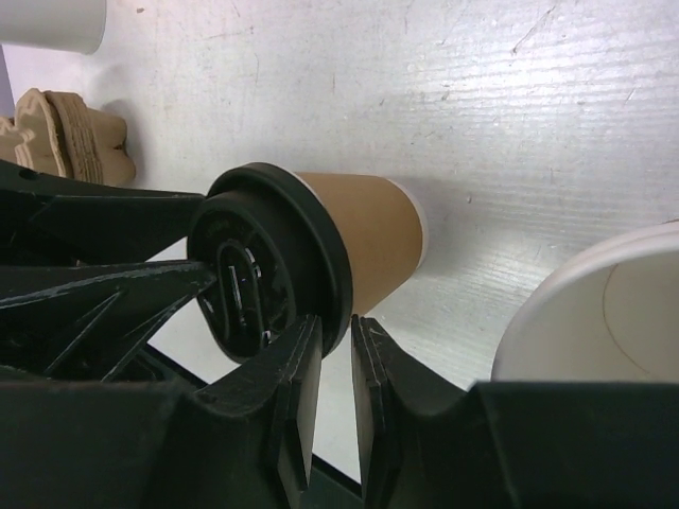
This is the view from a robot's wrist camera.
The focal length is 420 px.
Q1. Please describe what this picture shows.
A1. Black gripper fingers are positioned around a brown paper cup with a black lid lying on its side on a scuffed, light-coloured surface, with white containers and brown molded items nearby.

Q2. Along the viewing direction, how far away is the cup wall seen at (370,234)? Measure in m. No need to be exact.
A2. 0.17 m.

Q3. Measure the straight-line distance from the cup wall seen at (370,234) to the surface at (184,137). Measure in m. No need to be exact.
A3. 0.25 m.

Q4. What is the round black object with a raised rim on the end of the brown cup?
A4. It is a lid for the cup.

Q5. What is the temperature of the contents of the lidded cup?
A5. The photo cannot show that.

